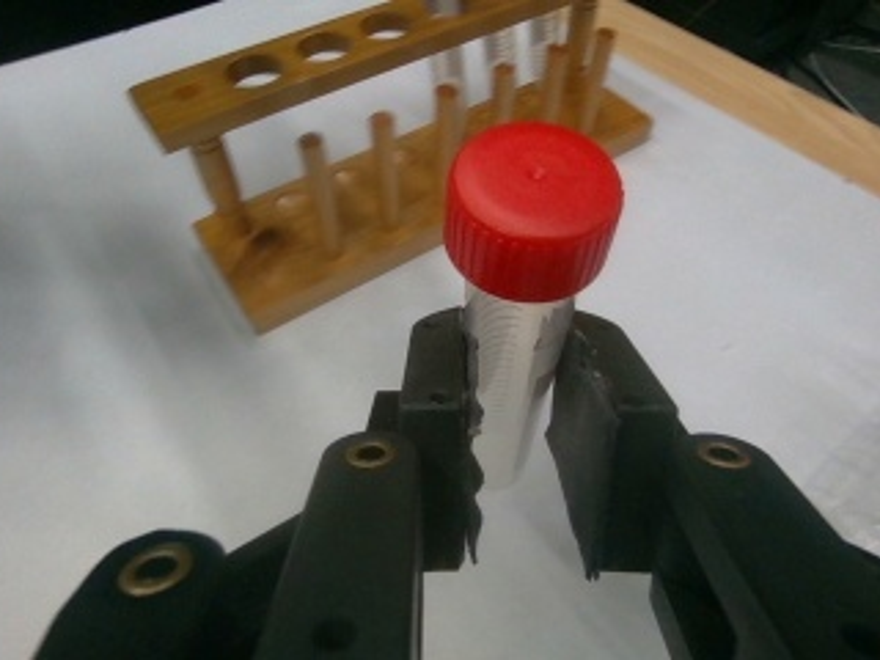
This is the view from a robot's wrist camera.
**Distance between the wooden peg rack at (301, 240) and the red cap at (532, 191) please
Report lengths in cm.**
Roughly 23.1 centimeters.

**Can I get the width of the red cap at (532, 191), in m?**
Roughly 0.016 meters.

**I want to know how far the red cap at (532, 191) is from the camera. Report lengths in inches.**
Roughly 2.2 inches.

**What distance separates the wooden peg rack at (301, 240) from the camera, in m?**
Roughly 0.271 meters.

